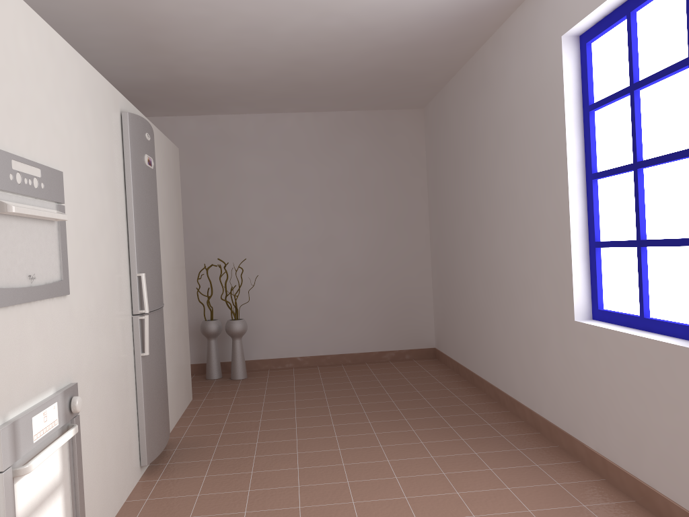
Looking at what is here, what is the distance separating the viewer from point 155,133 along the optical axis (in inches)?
154

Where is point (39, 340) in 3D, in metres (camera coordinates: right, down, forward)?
(-1.00, 0.27, 1.95)

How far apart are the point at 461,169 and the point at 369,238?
4.69ft

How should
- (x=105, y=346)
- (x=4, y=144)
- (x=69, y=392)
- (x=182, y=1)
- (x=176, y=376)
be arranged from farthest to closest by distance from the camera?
1. (x=176, y=376)
2. (x=182, y=1)
3. (x=105, y=346)
4. (x=69, y=392)
5. (x=4, y=144)

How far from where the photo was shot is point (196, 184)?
5774 mm

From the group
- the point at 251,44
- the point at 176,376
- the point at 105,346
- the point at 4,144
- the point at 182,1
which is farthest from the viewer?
the point at 176,376

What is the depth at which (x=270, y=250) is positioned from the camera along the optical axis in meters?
5.85

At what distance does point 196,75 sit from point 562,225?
2918 millimetres

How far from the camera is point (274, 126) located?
584 cm

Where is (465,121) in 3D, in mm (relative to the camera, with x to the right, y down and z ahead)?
(939, -1065, 4640)

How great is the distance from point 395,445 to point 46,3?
3.04 meters

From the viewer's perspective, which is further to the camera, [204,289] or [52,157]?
[204,289]

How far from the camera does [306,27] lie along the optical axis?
12.0ft

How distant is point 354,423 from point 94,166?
2.26m

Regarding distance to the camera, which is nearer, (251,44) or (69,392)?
(69,392)

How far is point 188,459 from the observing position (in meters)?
3.34

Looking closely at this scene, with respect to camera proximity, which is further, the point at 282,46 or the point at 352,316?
the point at 352,316

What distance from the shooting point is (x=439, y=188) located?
5.51 metres

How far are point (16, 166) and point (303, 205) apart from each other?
409 centimetres

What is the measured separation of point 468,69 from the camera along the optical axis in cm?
449

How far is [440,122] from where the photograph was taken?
537 centimetres

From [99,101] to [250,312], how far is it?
132 inches

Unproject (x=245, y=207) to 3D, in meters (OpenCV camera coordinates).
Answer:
(-0.97, -0.50, 5.82)
